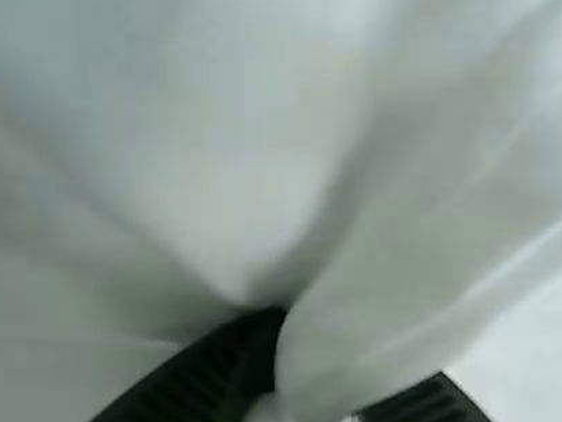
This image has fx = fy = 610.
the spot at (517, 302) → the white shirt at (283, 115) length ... 55 millimeters
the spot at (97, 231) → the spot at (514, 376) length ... 88 millimeters
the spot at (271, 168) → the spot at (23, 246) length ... 50 millimeters
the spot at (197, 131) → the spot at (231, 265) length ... 27 millimeters
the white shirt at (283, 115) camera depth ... 105 millimeters
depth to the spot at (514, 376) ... 123 millimeters
